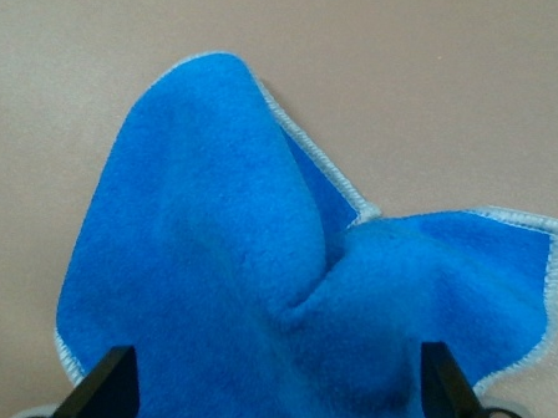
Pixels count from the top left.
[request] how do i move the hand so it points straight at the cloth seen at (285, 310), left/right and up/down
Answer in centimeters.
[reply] 0.3 to the right, then 2.3 up
